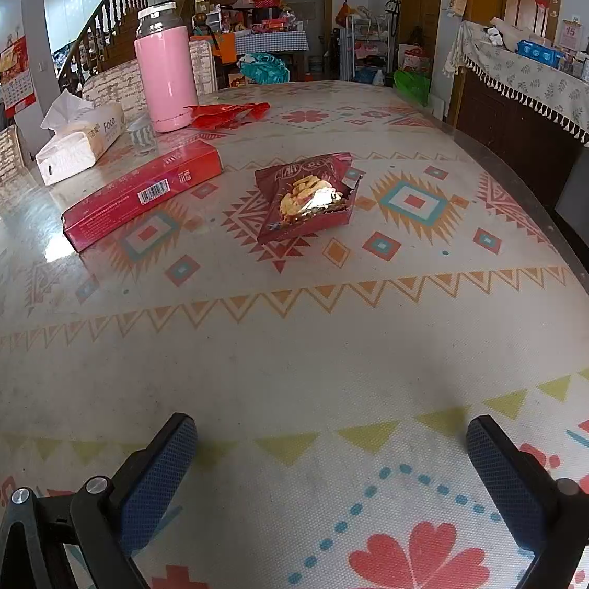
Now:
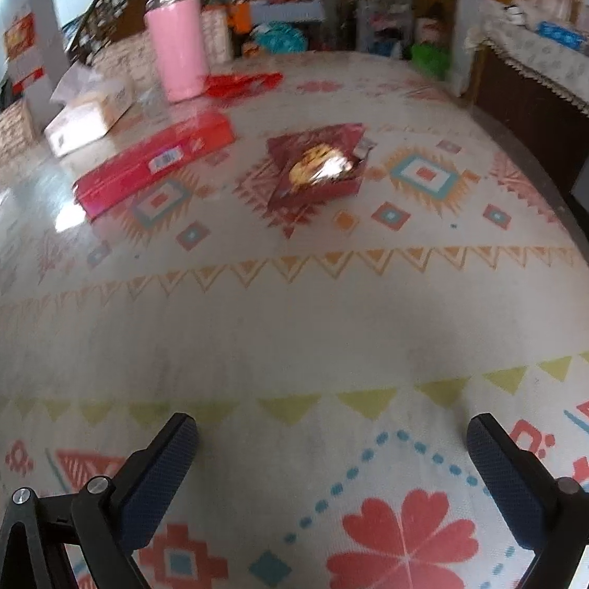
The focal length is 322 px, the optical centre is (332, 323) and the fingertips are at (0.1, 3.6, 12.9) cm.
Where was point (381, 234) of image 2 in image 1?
[373, 265]
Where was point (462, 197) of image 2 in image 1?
[452, 223]
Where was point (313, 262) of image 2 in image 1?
[306, 295]
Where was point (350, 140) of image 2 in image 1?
[339, 170]
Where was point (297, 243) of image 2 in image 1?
[289, 276]
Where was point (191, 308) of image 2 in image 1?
[182, 345]
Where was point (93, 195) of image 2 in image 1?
[81, 227]
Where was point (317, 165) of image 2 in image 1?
[307, 196]
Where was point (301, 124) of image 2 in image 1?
[289, 155]
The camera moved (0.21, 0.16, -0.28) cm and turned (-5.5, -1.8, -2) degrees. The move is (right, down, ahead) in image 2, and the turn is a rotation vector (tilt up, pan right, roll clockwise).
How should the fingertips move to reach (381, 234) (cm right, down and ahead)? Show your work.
Same point in image 1: (373, 265)
Lens distortion: small
Corrected for the turn = (373, 265) rotated by (5.5, 1.8, 2) degrees = (387, 234)
Disparity in x = 387 - 381 = 6 px, too small to triangulate
Depth: about 16.6 cm
Right of the camera: about 2.6 cm
Down from the camera: about -4.8 cm
From the fingertips = (right, down, depth) - fingertips = (2.6, -4.8, 16.6) - (0.1, 3.6, 12.9) = (2.5, -8.4, 3.7) cm
Between the fingers? no
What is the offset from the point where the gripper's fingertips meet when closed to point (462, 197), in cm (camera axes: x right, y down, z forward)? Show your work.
Same point in image 1: (452, 223)
Lens distortion: too large to triangulate
Depth: about 18.6 cm
Right of the camera: about 8.5 cm
Down from the camera: about -8.3 cm
From the fingertips = (right, down, depth) - fingertips = (8.5, -8.3, 18.6) - (0.1, 3.6, 12.9) = (8.4, -11.9, 5.7) cm
Between the fingers? no
